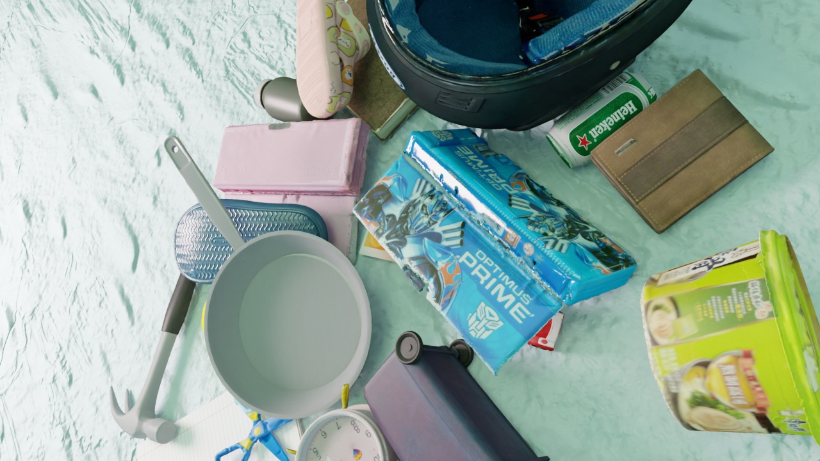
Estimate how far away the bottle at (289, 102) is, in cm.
78.9
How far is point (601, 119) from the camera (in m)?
0.544
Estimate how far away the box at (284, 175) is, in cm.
73.9
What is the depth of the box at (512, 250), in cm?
55.7
